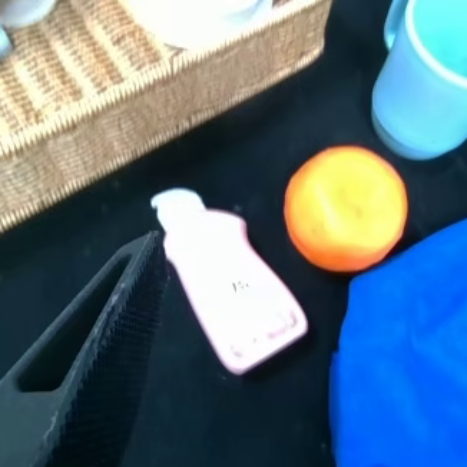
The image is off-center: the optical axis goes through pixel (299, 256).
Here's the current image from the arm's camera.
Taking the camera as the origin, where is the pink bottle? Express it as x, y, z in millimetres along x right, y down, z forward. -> (-27, 31, 254)
